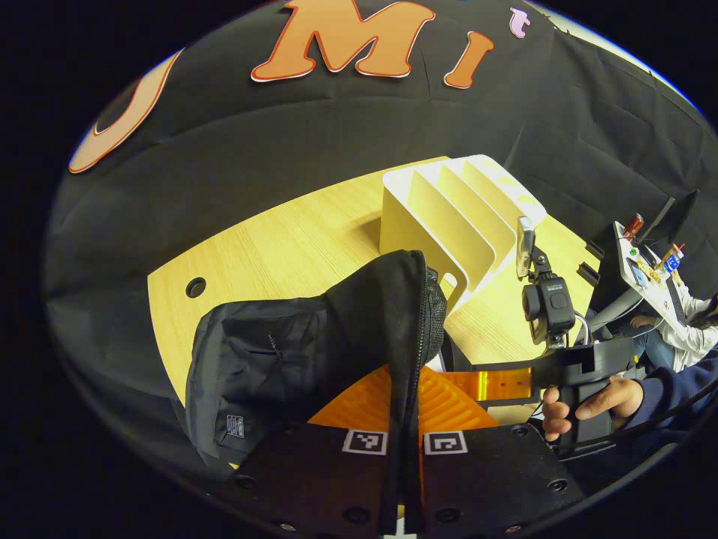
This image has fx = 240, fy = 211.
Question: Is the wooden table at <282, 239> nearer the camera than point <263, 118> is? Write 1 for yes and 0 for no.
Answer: 0

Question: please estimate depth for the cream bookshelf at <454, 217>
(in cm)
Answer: 38.9 cm.

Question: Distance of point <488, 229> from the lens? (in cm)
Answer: 42.6 cm.

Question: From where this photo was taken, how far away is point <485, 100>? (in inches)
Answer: 20.3 in.

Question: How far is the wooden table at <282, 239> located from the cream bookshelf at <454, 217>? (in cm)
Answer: 38.1 cm.

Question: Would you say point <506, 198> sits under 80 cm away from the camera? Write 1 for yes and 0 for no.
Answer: 1

